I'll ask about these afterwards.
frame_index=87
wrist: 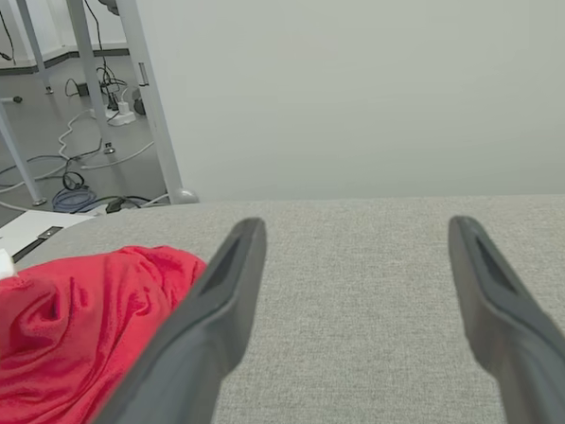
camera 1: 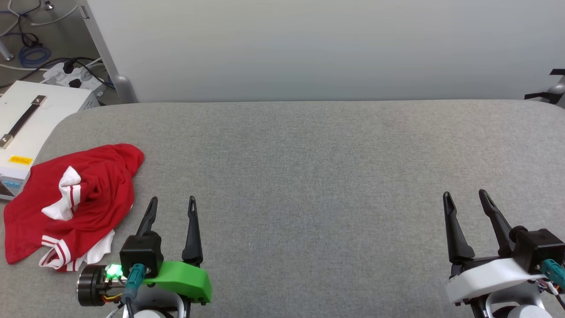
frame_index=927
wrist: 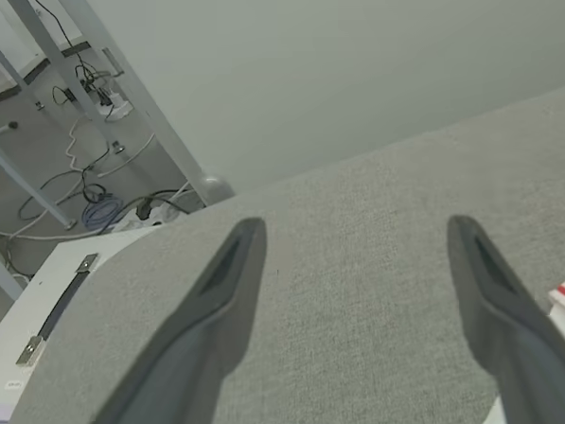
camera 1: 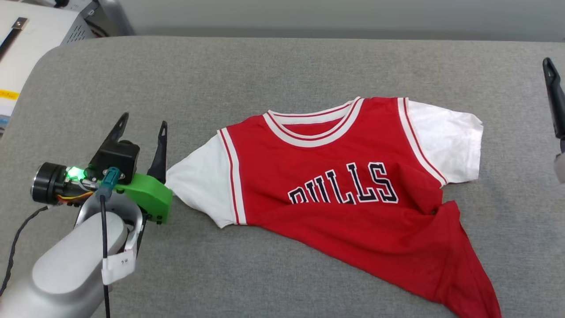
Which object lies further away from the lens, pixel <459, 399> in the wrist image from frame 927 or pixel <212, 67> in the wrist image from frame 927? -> pixel <212, 67> in the wrist image from frame 927
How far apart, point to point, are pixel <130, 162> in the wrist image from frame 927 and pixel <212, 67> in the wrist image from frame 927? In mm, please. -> about 996 mm
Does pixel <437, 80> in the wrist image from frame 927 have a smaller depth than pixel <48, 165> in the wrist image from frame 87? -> yes
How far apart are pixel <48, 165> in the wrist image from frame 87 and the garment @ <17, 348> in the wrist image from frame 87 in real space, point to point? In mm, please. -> about 1540 mm
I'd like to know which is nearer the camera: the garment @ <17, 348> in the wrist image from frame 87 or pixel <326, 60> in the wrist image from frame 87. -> the garment @ <17, 348> in the wrist image from frame 87
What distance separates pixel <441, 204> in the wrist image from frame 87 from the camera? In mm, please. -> about 448 mm
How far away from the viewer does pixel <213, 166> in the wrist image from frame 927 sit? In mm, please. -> about 677 mm
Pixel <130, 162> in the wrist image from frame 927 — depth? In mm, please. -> about 1489 mm
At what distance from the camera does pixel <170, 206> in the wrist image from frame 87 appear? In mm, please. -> about 530 mm
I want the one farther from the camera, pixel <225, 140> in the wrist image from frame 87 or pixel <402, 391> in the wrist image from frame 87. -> pixel <225, 140> in the wrist image from frame 87
